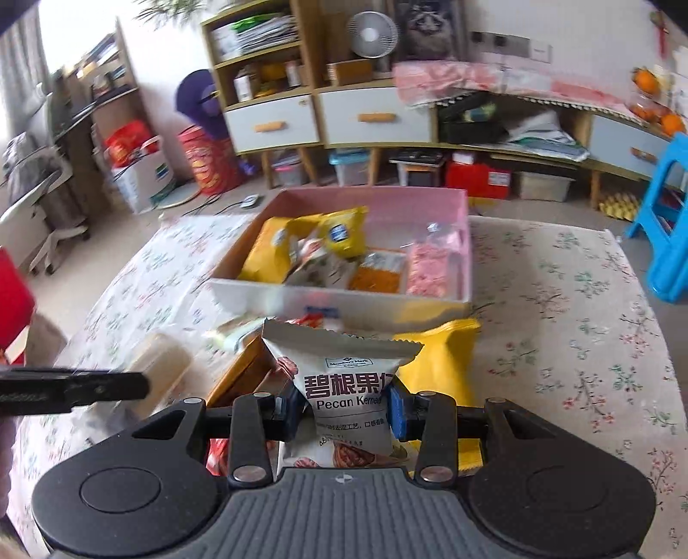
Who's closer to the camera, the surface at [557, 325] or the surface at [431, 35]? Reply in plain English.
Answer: I'd say the surface at [557, 325].
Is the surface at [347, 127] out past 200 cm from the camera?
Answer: No
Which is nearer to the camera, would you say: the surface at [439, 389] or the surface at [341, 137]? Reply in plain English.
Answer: Looks like the surface at [439, 389].
